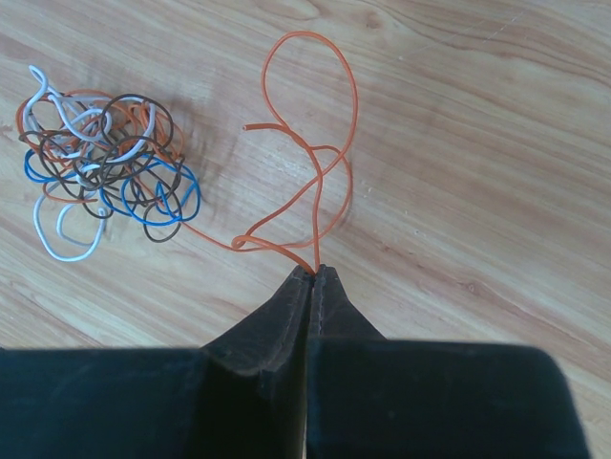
The depth of the spot at column 486, row 175 is 21.8 centimetres.
Of the spot at column 69, row 365 and the spot at column 200, row 240, the shallower in depth is the spot at column 69, row 365.
The direct distance between the spot at column 95, row 42 and the spot at column 13, row 243 works out to 18.8 centimetres.
The spot at column 348, row 186 is at a depth of 24.5 centimetres.
Measured point to point, the spot at column 348, row 186 and the spot at column 350, row 168 are 1.1 centimetres apart.
Looking through the camera, the spot at column 13, row 243 is about 35.5 centimetres away.
The camera sees the spot at column 95, row 42 at a depth of 28.0 centimetres.
